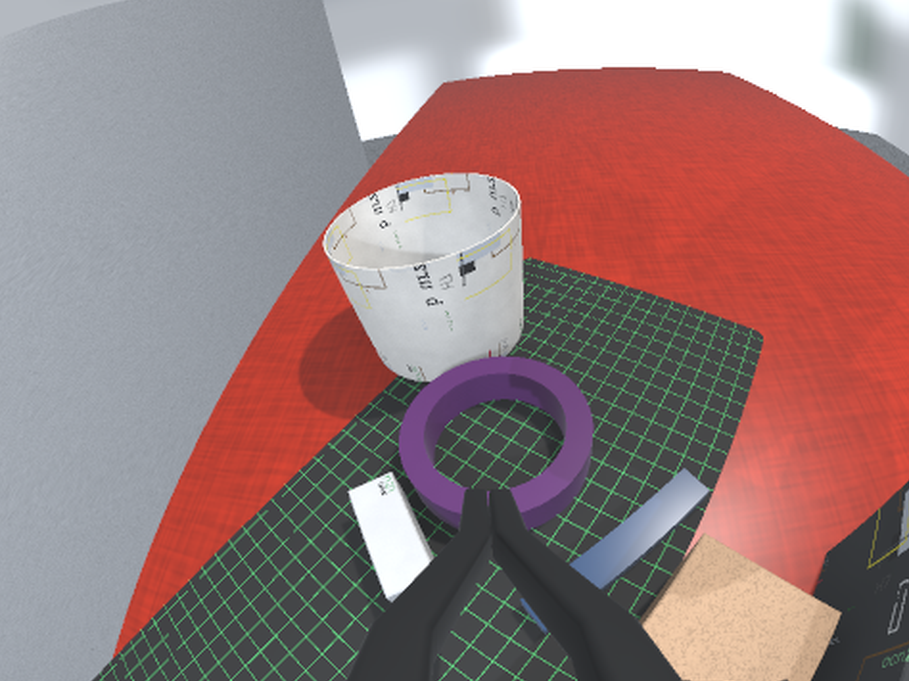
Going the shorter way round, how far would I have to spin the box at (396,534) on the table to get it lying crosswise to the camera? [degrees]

roughly 66 deg

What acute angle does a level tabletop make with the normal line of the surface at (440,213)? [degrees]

roughly 4 deg

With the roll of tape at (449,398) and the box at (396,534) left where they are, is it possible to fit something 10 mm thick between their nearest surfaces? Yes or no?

no

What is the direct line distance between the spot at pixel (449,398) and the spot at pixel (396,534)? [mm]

roughly 90 mm

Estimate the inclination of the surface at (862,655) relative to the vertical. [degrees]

roughly 0 deg

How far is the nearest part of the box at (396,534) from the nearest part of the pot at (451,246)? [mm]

roughly 82 mm

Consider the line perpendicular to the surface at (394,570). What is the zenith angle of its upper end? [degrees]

roughly 0 deg

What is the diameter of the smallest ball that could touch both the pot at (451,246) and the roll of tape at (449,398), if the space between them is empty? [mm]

roughly 9 mm

